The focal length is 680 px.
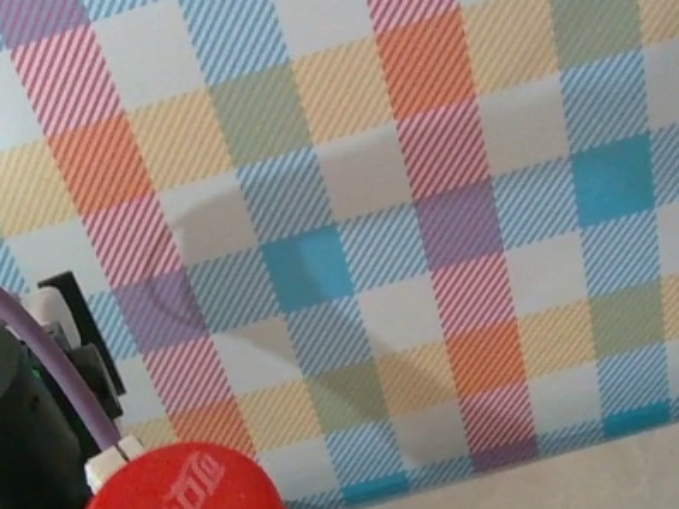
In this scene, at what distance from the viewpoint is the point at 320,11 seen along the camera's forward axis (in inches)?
26.78

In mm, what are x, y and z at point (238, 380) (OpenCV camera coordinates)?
(-122, 153, 800)

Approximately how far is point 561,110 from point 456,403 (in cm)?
36.2

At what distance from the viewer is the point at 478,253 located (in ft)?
2.55

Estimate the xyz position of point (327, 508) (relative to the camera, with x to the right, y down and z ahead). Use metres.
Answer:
(-0.016, 0.338, 0.874)

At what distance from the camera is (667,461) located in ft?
2.46

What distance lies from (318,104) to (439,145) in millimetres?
134

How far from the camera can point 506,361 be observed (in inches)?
32.54

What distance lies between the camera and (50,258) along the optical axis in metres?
0.73

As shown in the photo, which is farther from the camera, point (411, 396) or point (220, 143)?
point (411, 396)

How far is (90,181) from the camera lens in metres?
0.71

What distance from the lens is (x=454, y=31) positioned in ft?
2.29

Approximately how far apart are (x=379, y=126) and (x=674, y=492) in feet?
1.62

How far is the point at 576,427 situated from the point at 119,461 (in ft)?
2.58

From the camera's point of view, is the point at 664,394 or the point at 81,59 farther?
the point at 664,394

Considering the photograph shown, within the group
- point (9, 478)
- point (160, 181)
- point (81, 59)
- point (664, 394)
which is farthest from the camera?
point (664, 394)

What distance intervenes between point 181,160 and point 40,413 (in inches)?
19.94

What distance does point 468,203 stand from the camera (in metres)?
0.76

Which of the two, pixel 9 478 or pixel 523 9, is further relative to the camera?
pixel 523 9

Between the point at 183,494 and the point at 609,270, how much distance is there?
2.572ft

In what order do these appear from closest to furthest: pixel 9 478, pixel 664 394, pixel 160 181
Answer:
pixel 9 478
pixel 160 181
pixel 664 394

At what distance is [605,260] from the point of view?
0.79 meters

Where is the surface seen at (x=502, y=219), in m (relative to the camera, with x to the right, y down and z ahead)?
(0.180, -0.038, 0.766)
